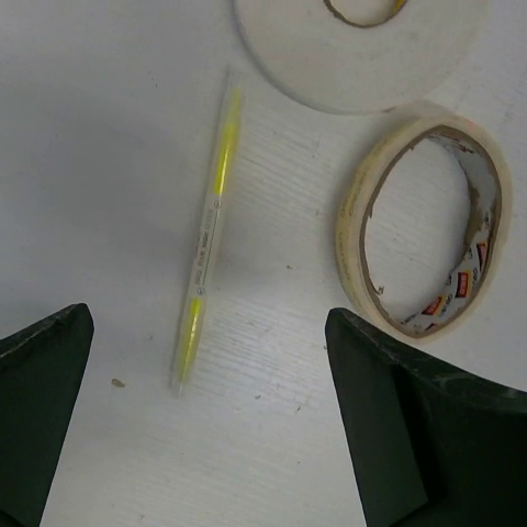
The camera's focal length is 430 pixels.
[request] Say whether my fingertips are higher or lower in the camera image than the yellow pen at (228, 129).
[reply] lower
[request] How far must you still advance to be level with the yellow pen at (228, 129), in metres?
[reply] 0.086
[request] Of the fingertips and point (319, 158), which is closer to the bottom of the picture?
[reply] the fingertips
